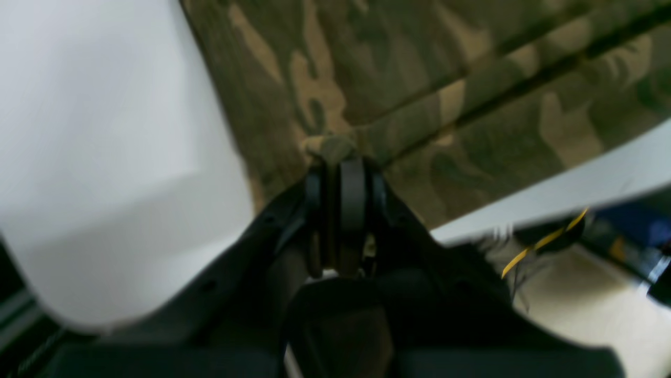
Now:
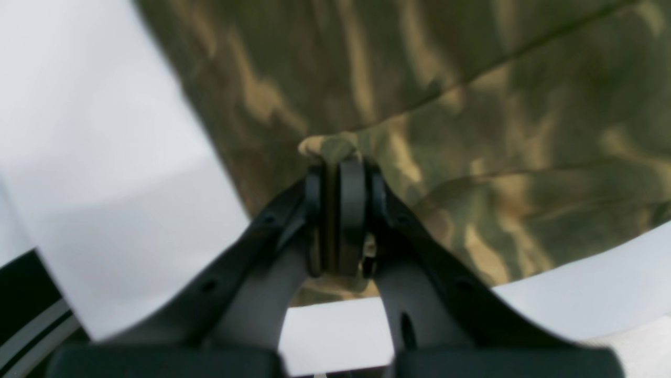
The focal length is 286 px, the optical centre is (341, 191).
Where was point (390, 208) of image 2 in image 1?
on the gripper
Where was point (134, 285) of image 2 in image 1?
[62, 202]
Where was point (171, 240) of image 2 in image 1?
[97, 147]
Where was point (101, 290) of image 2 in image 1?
[28, 212]
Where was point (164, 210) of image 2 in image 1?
[89, 114]
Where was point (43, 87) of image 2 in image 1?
out of view
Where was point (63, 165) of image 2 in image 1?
out of view
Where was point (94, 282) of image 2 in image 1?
[20, 203]
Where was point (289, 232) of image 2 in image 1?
on the gripper
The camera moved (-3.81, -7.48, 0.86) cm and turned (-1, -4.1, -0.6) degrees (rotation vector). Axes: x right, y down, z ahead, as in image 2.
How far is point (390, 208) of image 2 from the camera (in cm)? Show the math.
In image 1: it moves with the camera, so can't triangulate
Depth ≈ 9.1 cm
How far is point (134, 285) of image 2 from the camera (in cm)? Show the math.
In image 1: (62, 202)
Lens distortion: small
Corrected for the turn = (62, 202) rotated by (1, 4.1, 0.6) degrees = (99, 194)
Shift in y = 194 - 285 = -91 px
Pixels from centre = 194 - 191 = 3 px
Depth = (focal length * move down - pixels from centre * move ahead) / shift = (286 * (-7.48) - 3 * 0.86) / (-91) = (-2139.28 - 2.58) / (-91) = -2141.86 / (-91) = 23.5 cm
